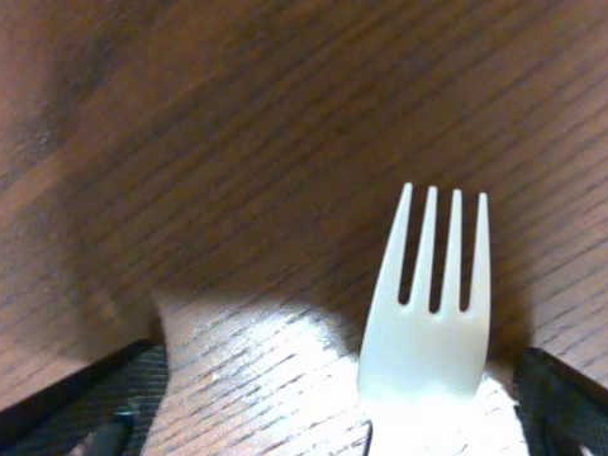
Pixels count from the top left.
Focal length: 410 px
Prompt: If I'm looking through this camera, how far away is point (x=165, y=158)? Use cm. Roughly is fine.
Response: Roughly 9 cm from the viewpoint.

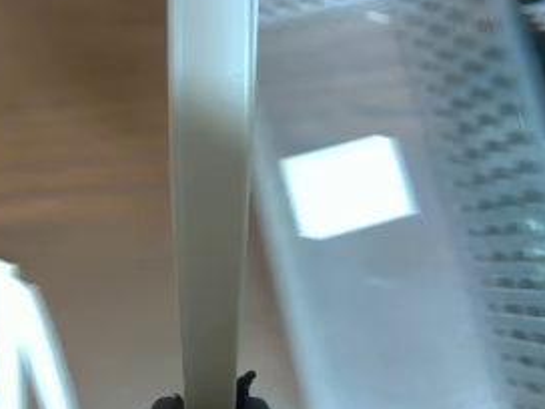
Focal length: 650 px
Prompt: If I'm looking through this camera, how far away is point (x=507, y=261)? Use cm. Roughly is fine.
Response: Roughly 34 cm from the viewpoint.

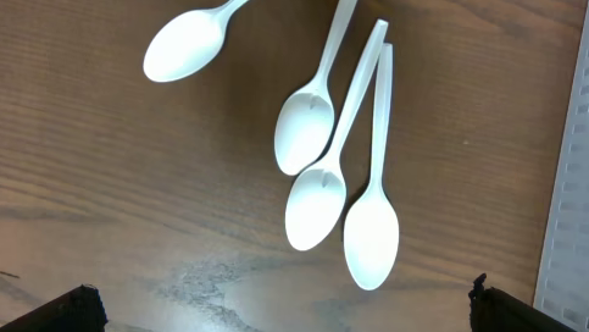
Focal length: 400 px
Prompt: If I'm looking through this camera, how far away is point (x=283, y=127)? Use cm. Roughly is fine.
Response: Roughly 27 cm from the viewpoint.

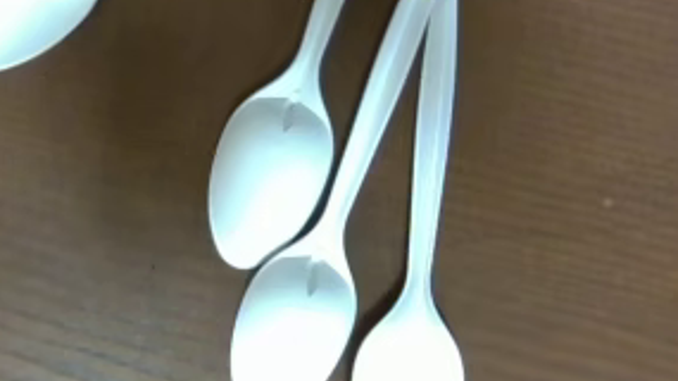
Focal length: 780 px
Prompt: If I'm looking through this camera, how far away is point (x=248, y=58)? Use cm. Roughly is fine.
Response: Roughly 26 cm from the viewpoint.

